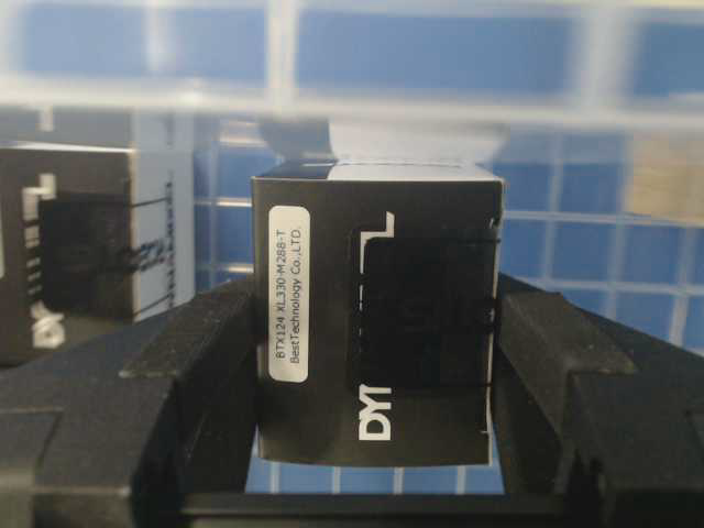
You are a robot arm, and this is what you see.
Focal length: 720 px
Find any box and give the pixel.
[380, 319]
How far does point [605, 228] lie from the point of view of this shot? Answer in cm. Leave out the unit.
23.4
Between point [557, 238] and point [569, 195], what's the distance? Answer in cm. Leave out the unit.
1.4
